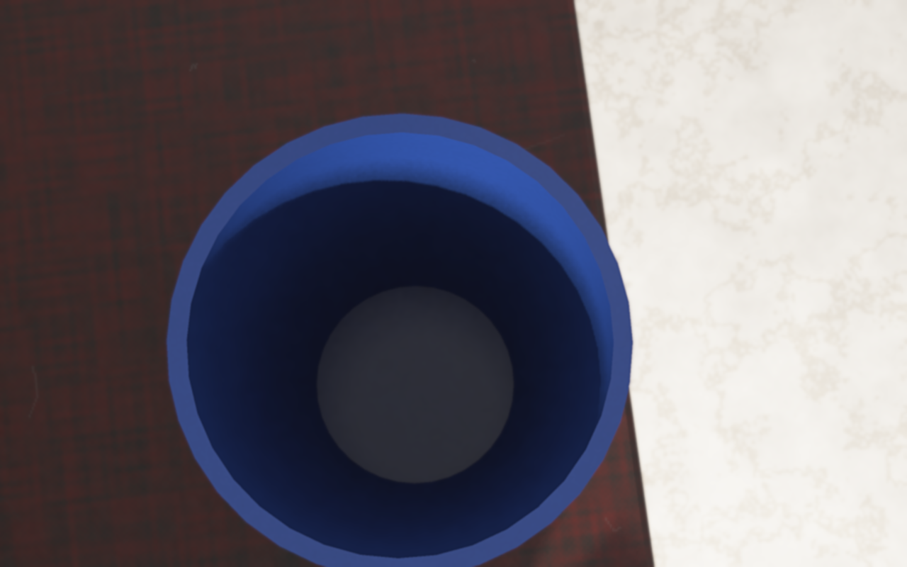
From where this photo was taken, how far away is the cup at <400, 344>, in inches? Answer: Approximately 12.7 inches.
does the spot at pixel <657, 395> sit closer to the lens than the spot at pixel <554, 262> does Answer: No
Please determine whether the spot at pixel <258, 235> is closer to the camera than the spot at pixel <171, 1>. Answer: Yes
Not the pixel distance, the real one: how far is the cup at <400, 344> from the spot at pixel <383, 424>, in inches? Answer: My estimate is 0.7 inches.
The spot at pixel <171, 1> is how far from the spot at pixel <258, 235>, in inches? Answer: roughly 4.7 inches
